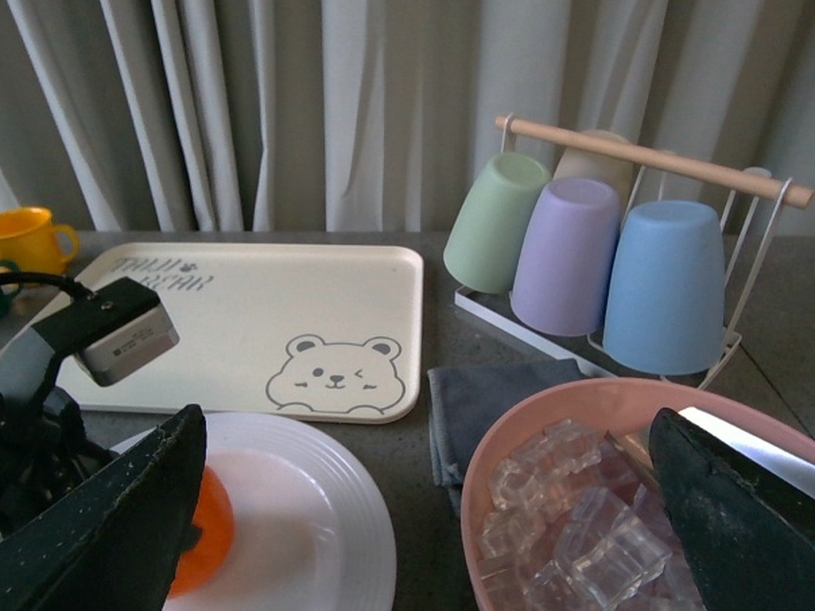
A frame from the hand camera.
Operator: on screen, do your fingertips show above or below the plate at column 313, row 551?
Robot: Above
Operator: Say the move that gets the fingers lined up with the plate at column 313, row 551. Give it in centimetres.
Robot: 5.0 centimeters to the left, then 21.5 centimeters down
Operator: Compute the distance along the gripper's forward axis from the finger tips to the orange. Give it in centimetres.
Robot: About 9.0 centimeters
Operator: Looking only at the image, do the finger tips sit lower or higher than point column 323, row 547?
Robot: Higher
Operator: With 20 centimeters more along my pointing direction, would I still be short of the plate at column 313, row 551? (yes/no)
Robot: No
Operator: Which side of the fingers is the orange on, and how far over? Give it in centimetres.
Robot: 9.9 centimeters to the left
